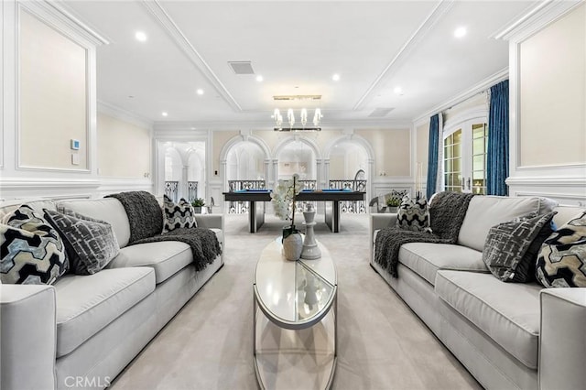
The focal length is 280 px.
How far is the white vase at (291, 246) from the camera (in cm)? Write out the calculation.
Edges: (293, 233), (293, 261)
Real span ≈ 20.0 cm
Span in the image = 261 - 233 = 28 px
Depth = focal length · real span / span in the image = 280 · 20.0 / 28 = 200.0 cm
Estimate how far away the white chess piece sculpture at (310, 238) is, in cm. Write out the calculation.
Edges: (311, 210), (311, 259)
Real span ≈ 37.3 cm
Span in the image = 259 - 210 = 49 px
Depth = focal length · real span / span in the image = 280 · 37.3 / 49 = 213.1 cm
